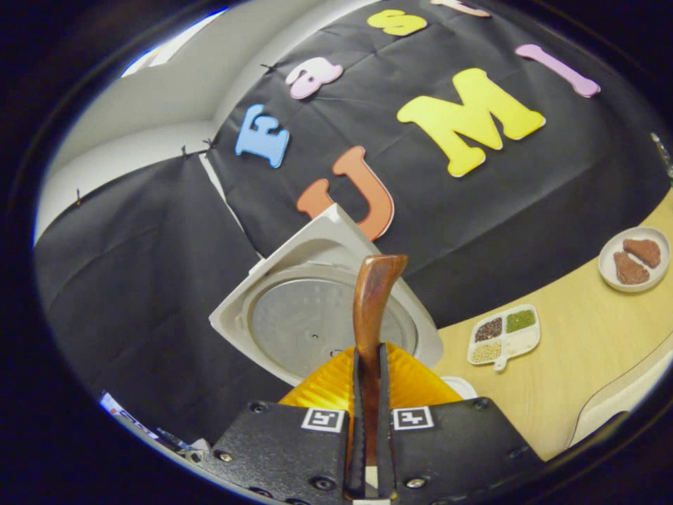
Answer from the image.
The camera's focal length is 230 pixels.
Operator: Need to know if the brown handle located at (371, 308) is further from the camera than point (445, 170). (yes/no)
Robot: No
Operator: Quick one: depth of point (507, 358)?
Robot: 0.285 m
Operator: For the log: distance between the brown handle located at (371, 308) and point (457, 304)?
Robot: 0.563 m
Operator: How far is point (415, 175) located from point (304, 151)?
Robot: 0.374 m
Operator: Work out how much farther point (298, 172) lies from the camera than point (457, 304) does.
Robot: 0.141 m
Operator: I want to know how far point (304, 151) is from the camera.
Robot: 0.668 m
